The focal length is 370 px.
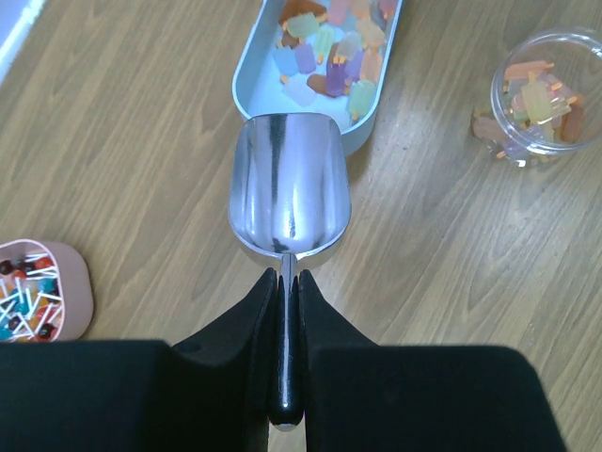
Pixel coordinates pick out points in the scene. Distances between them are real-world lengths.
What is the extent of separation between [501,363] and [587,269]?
32.5 cm

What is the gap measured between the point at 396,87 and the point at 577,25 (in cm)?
15.2

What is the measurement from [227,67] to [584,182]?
325 mm

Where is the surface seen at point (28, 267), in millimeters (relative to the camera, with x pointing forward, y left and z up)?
(350, 264, -36)

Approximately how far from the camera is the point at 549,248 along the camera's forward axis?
0.958 ft

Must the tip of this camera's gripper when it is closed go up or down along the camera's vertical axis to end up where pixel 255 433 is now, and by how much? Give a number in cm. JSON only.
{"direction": "down", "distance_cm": 1.9}

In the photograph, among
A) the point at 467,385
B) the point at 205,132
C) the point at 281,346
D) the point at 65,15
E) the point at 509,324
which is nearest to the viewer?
the point at 467,385

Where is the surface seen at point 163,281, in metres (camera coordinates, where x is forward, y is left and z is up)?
(0.344, 0.131, -0.047)

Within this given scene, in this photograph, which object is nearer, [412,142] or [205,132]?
[412,142]

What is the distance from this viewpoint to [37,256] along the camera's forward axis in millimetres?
351

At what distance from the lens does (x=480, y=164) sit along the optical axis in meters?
0.306

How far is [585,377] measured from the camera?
28.1 cm

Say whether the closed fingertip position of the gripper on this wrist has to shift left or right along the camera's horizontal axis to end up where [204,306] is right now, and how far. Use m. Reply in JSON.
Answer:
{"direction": "left", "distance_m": 0.084}

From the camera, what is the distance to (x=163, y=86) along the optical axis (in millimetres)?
359

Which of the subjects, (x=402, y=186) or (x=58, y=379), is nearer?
(x=58, y=379)

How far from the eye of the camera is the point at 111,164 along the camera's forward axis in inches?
14.26

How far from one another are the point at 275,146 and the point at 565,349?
289 millimetres

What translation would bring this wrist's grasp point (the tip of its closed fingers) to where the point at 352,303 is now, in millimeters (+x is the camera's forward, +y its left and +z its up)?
(165, -48, -43)

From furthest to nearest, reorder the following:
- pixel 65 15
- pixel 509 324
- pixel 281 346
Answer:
pixel 65 15 > pixel 509 324 > pixel 281 346

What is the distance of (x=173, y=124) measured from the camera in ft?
1.163

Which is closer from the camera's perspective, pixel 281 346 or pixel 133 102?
pixel 281 346

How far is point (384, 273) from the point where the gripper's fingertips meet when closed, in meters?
0.180

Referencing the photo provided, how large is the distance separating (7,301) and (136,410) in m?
0.418

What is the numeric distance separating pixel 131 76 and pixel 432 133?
29.6 cm

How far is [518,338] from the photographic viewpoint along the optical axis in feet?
0.953

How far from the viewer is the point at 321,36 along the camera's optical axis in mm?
302

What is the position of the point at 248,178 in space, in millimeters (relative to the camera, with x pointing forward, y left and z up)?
(136, 20, 19)
